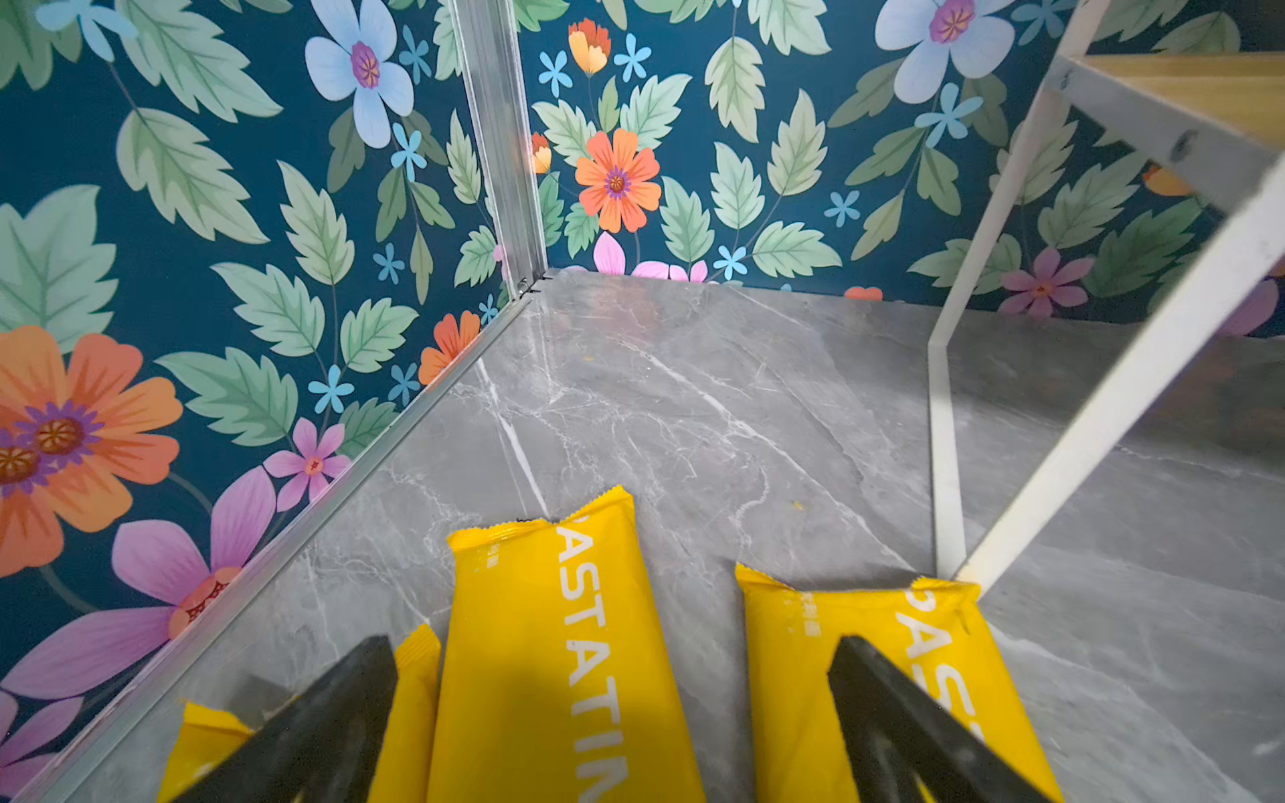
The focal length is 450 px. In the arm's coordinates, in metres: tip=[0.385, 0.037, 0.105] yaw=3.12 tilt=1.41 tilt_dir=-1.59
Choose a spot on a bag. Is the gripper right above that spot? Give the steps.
Bag: pixel (559, 715)
Spot straight below the gripper: (621, 777)
Error right in the picture ≈ -0.019 m
Error up in the picture ≈ 0.016 m
Picture right, in the arm's axes = (cos(yaw), sin(yaw)) = (cos(3.12), sin(3.12)) = (-1.000, 0.022)
Picture up, in the arm's axes = (-sin(yaw), cos(yaw)) = (-0.022, -1.000)
Move = error right * picture right + error up * picture up = -0.019 * (-1.000, 0.022) + 0.016 * (-0.022, -1.000) = (0.019, -0.016) m
Target = tip + move = (0.385, 0.037) + (0.019, -0.016) = (0.404, 0.021) m
Length of the move = sqrt(0.019^2 + (-0.016)^2) = 0.025 m
Lined up (within 0.02 m)? 0.025 >= 0.02, so no
